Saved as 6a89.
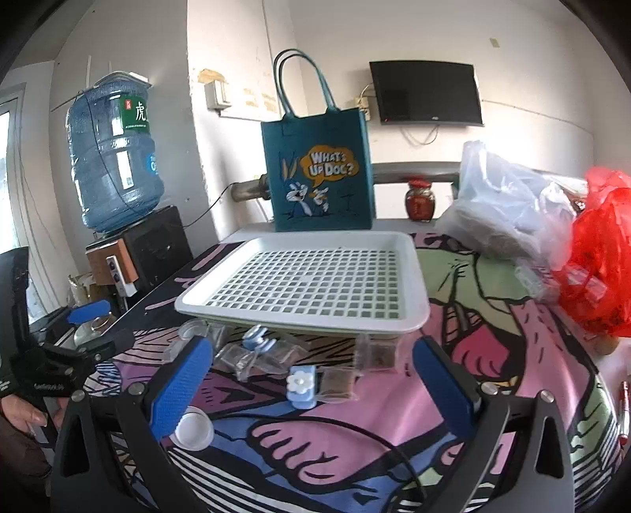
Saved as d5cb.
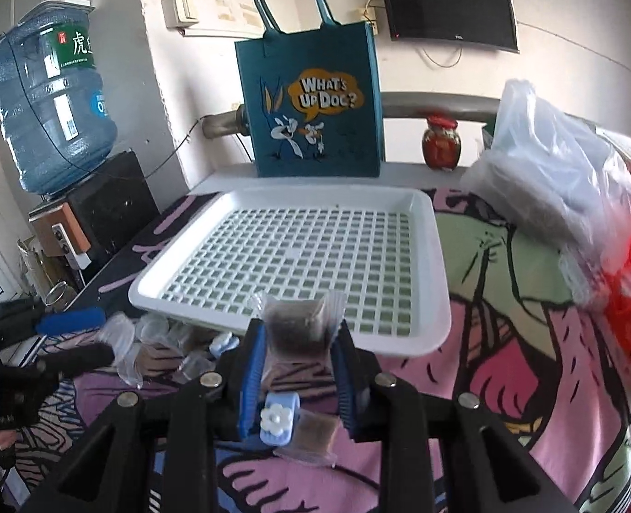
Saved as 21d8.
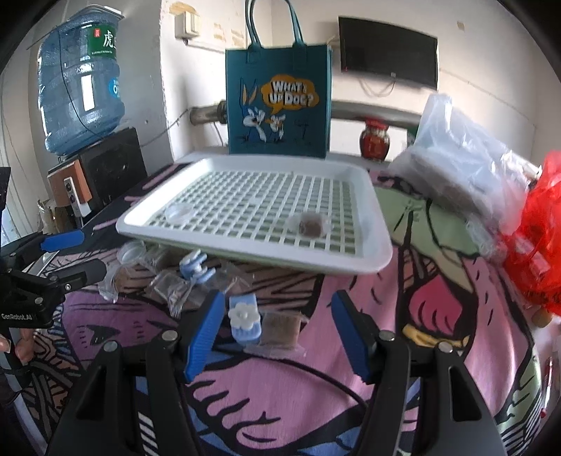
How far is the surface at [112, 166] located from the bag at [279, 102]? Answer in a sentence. The segment joining the surface at [112, 166] and the bag at [279, 102] has a length of 44.5cm.
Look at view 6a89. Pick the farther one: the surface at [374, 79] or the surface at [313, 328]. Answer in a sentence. Depth comparison of the surface at [374, 79] and the surface at [313, 328]: the farther is the surface at [374, 79].
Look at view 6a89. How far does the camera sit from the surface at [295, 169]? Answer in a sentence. The surface at [295, 169] has a depth from the camera of 56.7cm.
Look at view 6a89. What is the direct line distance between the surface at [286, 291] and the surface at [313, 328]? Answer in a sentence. The vector from the surface at [286, 291] to the surface at [313, 328] has a length of 12.3cm.
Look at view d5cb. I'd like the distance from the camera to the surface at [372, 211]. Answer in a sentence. The surface at [372, 211] appears at a camera distance of 37.3cm.
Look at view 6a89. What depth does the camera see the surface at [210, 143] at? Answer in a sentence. The surface at [210, 143] has a depth from the camera of 58.7cm.
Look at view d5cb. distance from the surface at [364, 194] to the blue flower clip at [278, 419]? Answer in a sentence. The estimated distance from the blue flower clip at [278, 419] to the surface at [364, 194] is 30.2cm.
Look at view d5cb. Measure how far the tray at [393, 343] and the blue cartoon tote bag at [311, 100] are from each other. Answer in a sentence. The Euclidean distance from the tray at [393, 343] to the blue cartoon tote bag at [311, 100] measures 45.0cm.
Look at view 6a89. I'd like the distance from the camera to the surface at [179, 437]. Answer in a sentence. Measured from the camera, the surface at [179, 437] is 14.7cm away.
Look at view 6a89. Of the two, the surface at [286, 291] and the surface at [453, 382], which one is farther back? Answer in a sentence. When the surface at [286, 291] and the surface at [453, 382] are compared by camera distance, the farther is the surface at [286, 291].
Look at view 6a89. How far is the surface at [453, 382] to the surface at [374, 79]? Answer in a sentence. As the crow flies, the surface at [453, 382] to the surface at [374, 79] is 168.8cm.
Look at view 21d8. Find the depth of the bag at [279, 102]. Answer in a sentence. The camera depth at the bag at [279, 102] is 44.4cm.
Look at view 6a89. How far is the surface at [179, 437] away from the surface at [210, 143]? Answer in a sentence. distance from the surface at [179, 437] to the surface at [210, 143] is roughly 69.0cm
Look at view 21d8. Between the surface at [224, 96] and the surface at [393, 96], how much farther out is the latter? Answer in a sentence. With the surface at [224, 96] set to zero depth, the surface at [393, 96] sits at 41.0cm.
